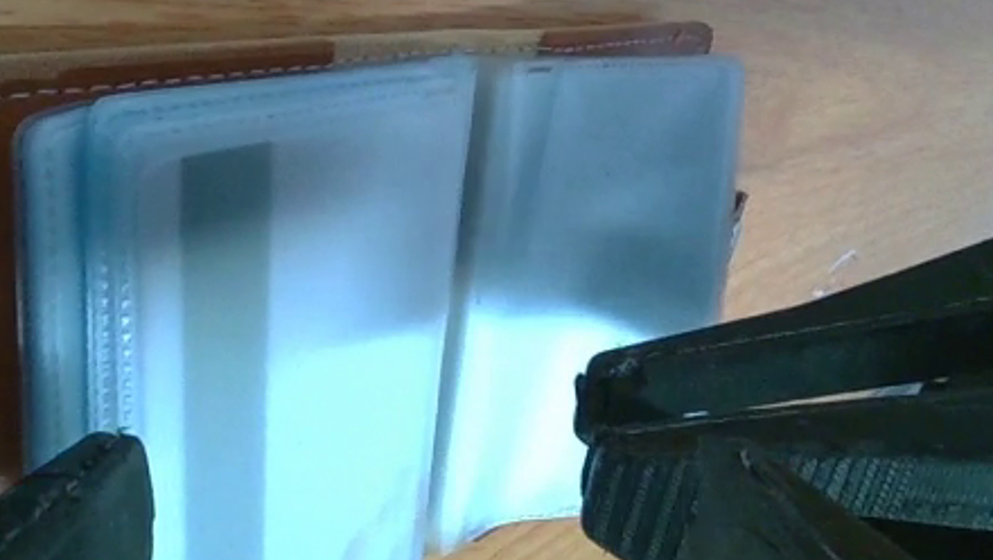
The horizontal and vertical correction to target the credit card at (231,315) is 2 centimeters to the left and 1 centimeter up.
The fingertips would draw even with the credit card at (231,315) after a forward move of 2 centimeters.
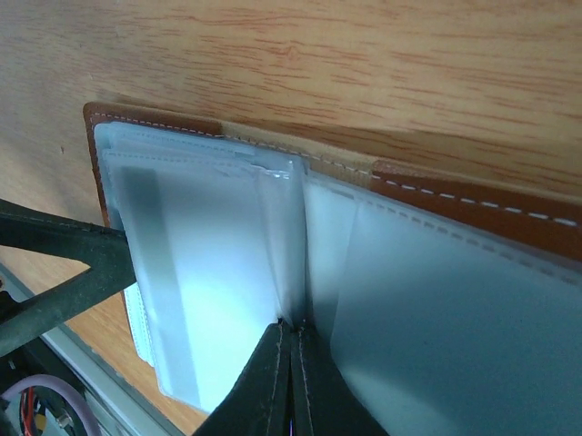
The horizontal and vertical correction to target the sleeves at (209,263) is 2 centimeters to the left and 2 centimeters up.
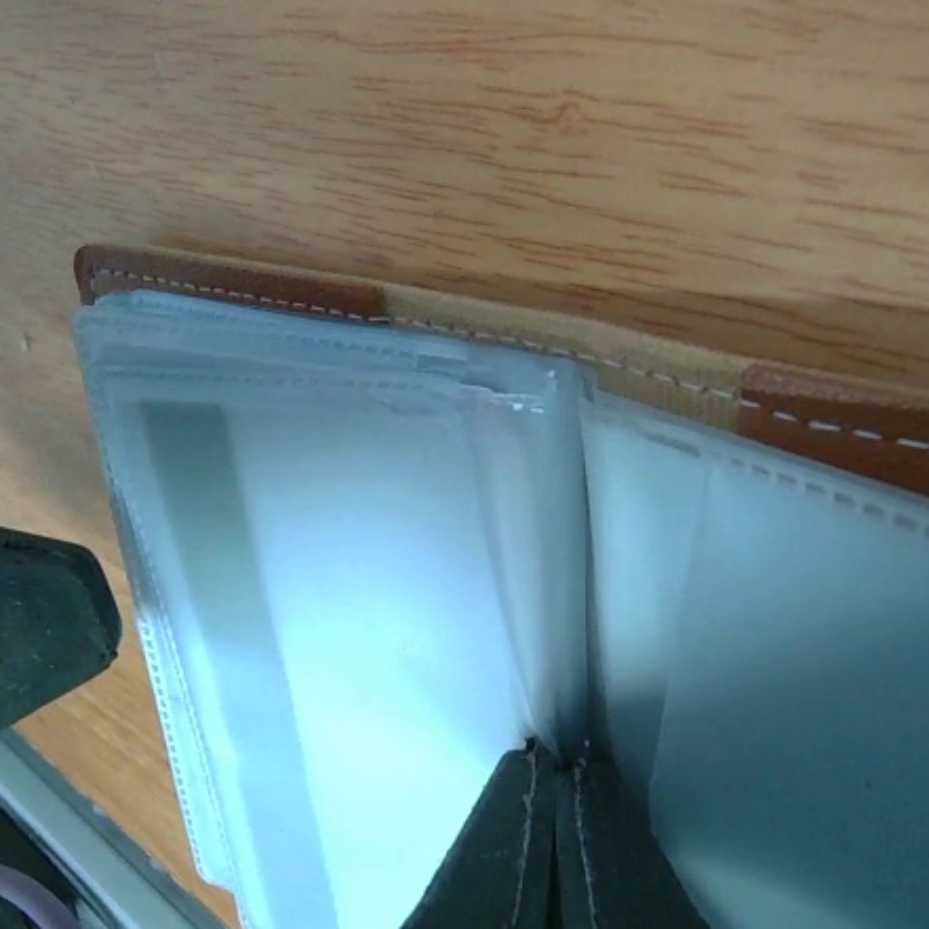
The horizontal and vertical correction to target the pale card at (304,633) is 3 centimeters to the left and 1 centimeter up.
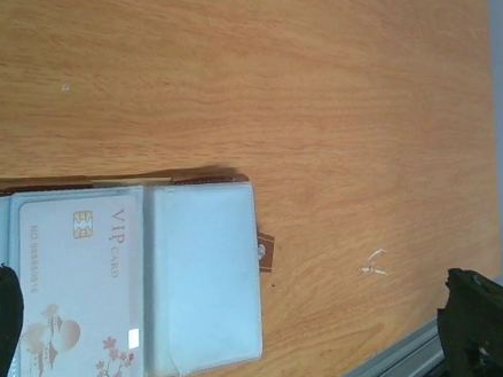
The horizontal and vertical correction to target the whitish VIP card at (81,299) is 6 centimeters to the left and 7 centimeters down.
